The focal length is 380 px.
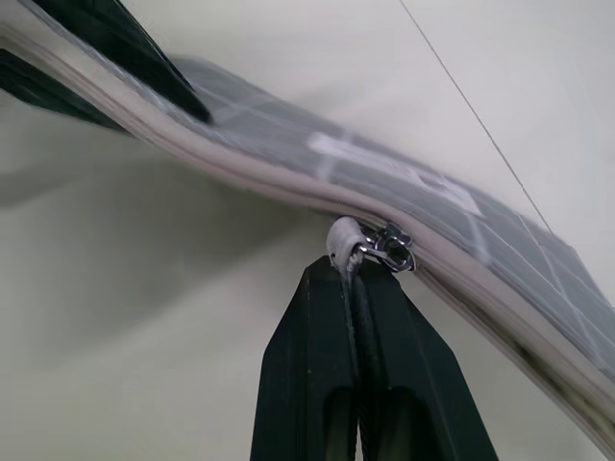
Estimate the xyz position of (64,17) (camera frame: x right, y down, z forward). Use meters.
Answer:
(-0.054, -0.049, 0.086)

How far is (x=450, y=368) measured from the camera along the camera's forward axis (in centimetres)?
6.2

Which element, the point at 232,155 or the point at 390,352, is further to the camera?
the point at 232,155

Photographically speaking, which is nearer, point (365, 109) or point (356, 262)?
point (356, 262)

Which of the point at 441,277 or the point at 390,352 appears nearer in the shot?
the point at 390,352

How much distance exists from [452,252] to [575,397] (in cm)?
4.3

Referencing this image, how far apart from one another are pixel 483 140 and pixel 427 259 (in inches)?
7.21

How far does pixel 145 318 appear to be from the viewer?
133mm

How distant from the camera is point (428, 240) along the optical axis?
86 millimetres

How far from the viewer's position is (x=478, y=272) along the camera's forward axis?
8.4cm

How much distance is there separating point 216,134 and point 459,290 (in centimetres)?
6.6

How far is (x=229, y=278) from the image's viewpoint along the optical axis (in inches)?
5.67

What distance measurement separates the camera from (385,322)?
0.066 metres

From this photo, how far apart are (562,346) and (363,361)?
0.049 m

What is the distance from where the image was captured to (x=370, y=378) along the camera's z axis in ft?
0.201

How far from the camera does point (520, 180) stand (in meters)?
0.230

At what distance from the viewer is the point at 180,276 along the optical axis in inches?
5.57

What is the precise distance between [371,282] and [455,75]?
23.1 cm

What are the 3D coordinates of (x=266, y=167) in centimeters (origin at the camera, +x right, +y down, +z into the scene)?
(-0.8, -1.4, 8.5)

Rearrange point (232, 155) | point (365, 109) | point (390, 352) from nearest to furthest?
1. point (390, 352)
2. point (232, 155)
3. point (365, 109)

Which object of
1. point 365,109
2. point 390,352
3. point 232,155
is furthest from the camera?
point 365,109

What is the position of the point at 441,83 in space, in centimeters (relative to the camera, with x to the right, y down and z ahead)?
(9.1, -9.6, 24.5)

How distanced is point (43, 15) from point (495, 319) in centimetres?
11.7
